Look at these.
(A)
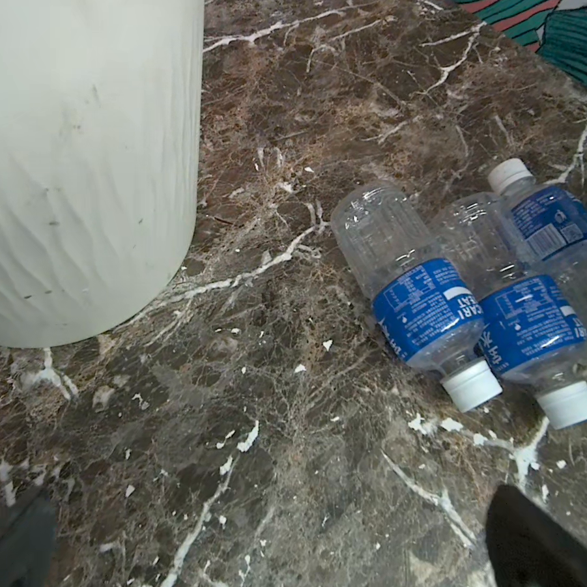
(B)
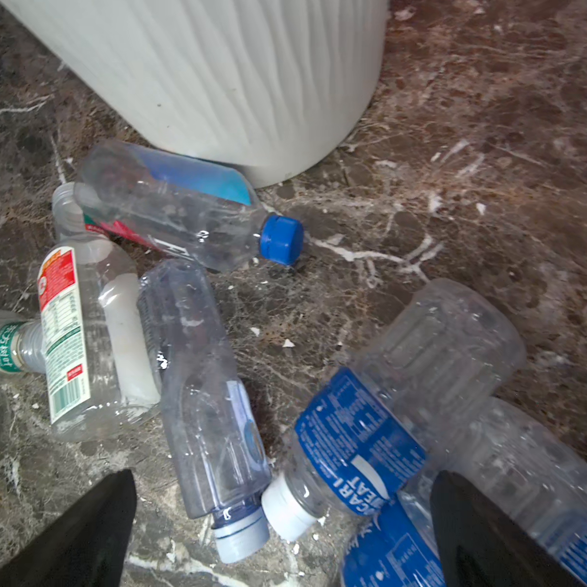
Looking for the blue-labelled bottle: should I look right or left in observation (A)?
right
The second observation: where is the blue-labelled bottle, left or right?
left
